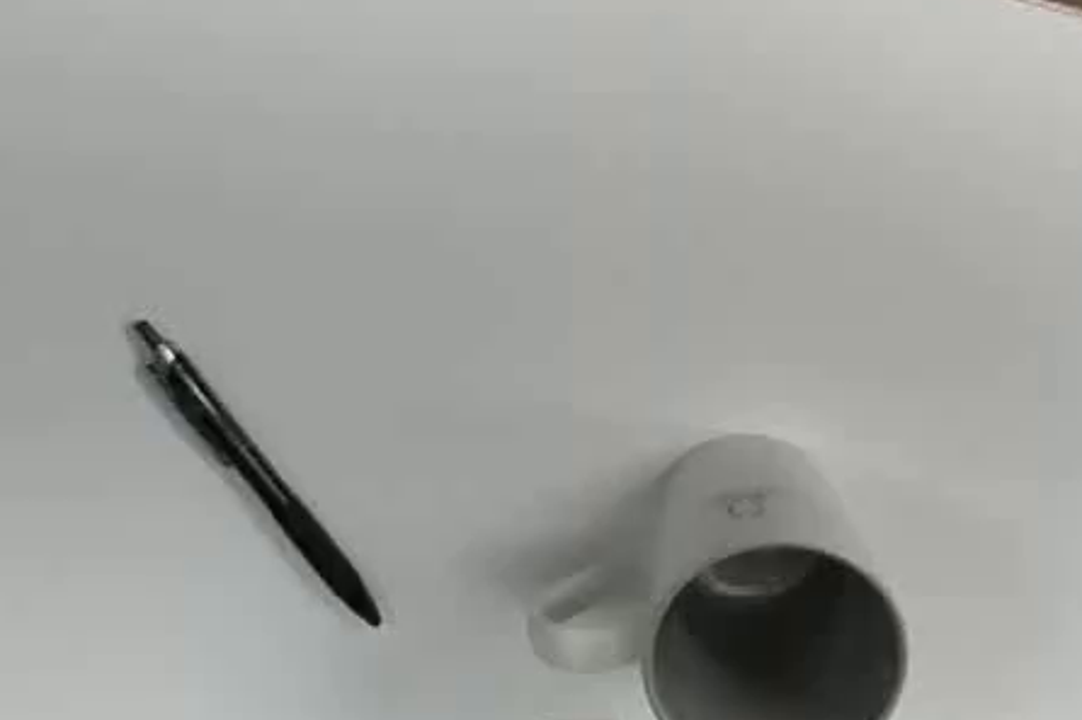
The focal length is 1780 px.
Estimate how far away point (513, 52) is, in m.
0.605
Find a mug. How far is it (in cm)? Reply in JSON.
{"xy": [755, 517], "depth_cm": 56.8}
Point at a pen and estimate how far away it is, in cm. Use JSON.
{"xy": [258, 473], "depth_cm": 65.0}
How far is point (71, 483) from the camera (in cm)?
65.0
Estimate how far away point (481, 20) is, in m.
0.601
